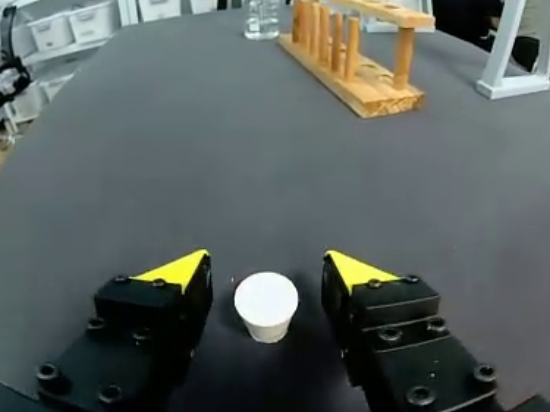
Query: From the camera, how far is the spot at (431, 184)?
Result: Approx. 176 mm.
Query: Does the white stopper located at (266, 305) sit beyond the 50 mm mark from the camera? Yes or no?
Result: Yes.
Query: The spot at (272, 164): more than 400 mm from the lens or not? Yes or no?
Result: No.
Query: For the log: distance between the spot at (272, 164) and the white stopper located at (266, 305)?
Result: Approx. 114 mm.
Query: how far away is the spot at (28, 100) from the camera in this shot
Result: Approx. 1640 mm.
Query: Quick check: how far is the spot at (248, 359) from the spot at (364, 213)?
Result: Approx. 96 mm.
Query: How far away from the viewer does the spot at (522, 238) sit?
Result: Approx. 136 mm.
Query: Compared with the spot at (364, 213), is the spot at (248, 359) farther from the camera? Yes or no?
Result: No.
